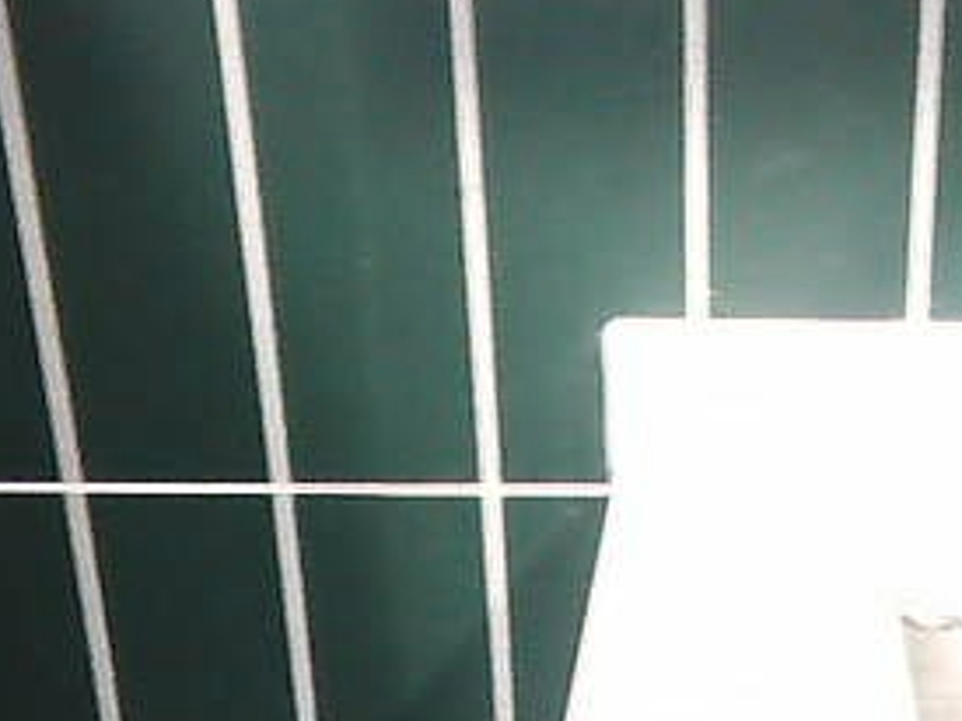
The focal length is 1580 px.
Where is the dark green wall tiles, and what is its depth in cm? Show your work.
Pixel: (61, 190)
Edges: (24, 81), (211, 59)
Size in pixels = √((211 − 24)² + (81 − 59)²) = 188 px
True size ≈ 6.5 cm
Depth = focal length × true size / size in pixels = 1580 × 6.5 / 188 = 54.6 cm
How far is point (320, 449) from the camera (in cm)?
58.2
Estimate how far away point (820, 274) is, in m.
0.55
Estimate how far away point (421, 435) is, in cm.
57.9
